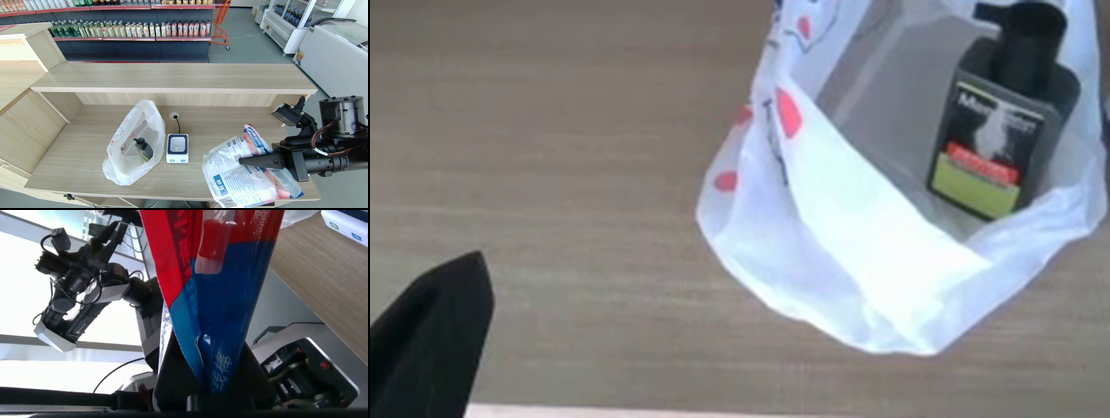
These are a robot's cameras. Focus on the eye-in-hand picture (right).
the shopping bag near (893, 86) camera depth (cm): 59.2
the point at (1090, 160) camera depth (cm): 46.2
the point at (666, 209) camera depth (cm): 52.1
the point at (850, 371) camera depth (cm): 45.2
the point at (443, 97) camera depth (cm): 58.1
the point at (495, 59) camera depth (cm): 60.4
